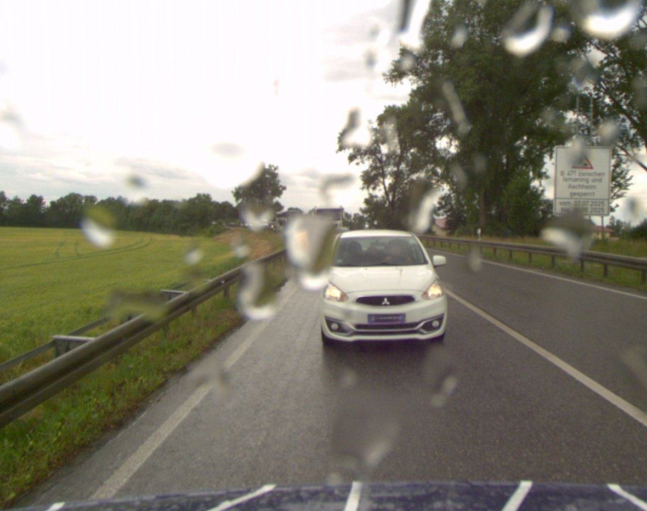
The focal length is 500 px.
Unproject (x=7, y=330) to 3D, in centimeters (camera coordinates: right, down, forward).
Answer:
(-727, 172, 1232)

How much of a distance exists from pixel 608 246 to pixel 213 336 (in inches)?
1075

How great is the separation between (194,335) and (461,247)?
1005 inches

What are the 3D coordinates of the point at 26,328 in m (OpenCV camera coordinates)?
(-6.96, 1.70, 12.50)

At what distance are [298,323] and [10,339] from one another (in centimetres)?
726

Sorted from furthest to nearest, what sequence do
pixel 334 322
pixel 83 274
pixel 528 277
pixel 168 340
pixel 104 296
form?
pixel 83 274 → pixel 104 296 → pixel 528 277 → pixel 168 340 → pixel 334 322

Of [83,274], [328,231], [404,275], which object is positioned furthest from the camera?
[328,231]

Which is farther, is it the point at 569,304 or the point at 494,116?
the point at 494,116

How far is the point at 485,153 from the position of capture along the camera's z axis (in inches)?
2042

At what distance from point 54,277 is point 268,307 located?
20165 millimetres

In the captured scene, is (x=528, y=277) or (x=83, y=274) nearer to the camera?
(x=528, y=277)

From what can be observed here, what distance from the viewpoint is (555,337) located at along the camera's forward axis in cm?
708

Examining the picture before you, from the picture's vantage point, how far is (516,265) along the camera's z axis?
1858 cm

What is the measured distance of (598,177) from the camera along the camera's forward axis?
17095 millimetres

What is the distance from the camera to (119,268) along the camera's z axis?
3195cm

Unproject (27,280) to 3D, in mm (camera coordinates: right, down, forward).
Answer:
(-13651, 1106, 24478)

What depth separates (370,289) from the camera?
6.20m

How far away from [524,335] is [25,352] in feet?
29.5

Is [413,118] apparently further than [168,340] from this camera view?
Yes

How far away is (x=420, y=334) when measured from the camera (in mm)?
6116

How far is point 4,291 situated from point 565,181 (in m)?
21.4

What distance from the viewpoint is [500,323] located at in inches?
321

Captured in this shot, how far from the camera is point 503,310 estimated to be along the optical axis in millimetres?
9474
